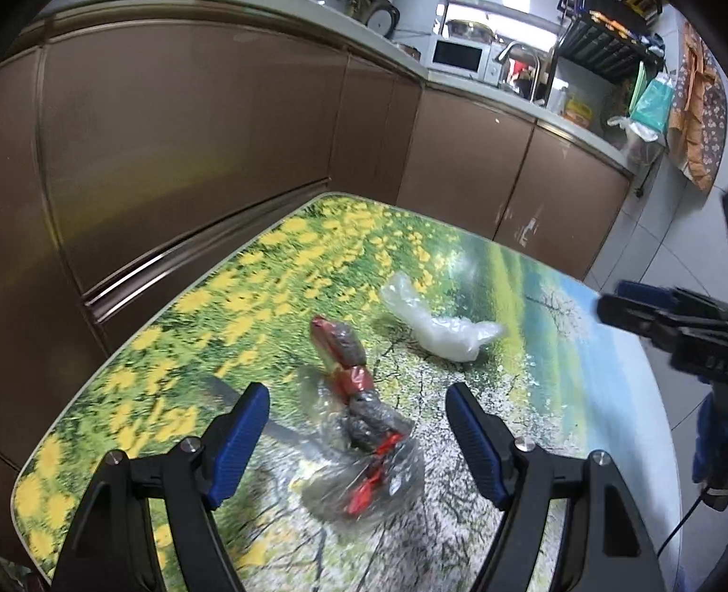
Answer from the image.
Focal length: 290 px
Which is at less depth: the spot at 394,377 or the spot at 356,229? Reply in plain English.
Of the spot at 394,377 and the spot at 356,229, the shallower in depth is the spot at 394,377.
Is the spot at 548,193 or is the spot at 468,427 the farther one from the camera? Reply in plain English.
As for the spot at 548,193 and the spot at 468,427, the farther away is the spot at 548,193.
What's the depth to the worktop seen at 277,273? Reply in plain English. If something is missing from the image, reply skip.
By my estimate, the worktop seen at 277,273 is 0.274m from the camera.
Is the crumpled white plastic bag more in the foreground than the spot at 208,395? Answer yes or no. If something is missing from the image, reply skip.
No.
